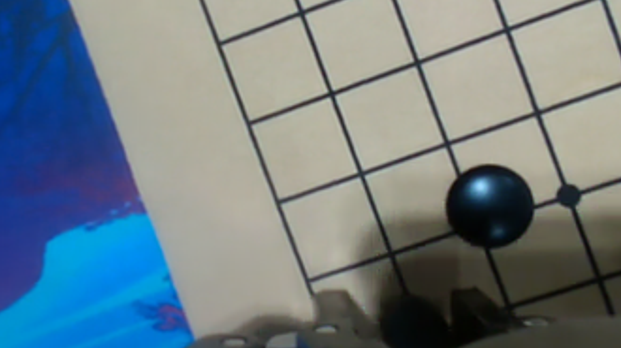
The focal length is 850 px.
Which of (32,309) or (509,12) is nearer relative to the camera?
(509,12)

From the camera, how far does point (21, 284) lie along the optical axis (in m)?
0.24

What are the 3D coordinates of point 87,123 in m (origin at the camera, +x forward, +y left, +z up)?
(0.230, 0.061, 0.014)

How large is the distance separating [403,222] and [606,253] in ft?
0.17

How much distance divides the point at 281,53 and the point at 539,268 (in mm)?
87

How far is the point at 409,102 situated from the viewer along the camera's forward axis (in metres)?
0.22

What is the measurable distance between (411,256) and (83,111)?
97 millimetres

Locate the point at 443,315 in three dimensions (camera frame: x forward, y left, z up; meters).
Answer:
(0.230, -0.035, -0.037)

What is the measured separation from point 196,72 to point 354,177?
5.1cm

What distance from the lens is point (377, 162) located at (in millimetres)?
226

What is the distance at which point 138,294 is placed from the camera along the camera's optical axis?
0.24m

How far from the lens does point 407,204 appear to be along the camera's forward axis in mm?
227

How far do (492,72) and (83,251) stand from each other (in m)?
0.12

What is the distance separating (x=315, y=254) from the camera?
0.23m

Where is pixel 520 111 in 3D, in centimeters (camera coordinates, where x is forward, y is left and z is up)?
(22.2, -5.4, 1.6)

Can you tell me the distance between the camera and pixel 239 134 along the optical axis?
8.95 inches

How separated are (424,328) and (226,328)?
53 mm

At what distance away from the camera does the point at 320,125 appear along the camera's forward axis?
22.5cm

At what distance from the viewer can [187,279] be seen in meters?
0.23
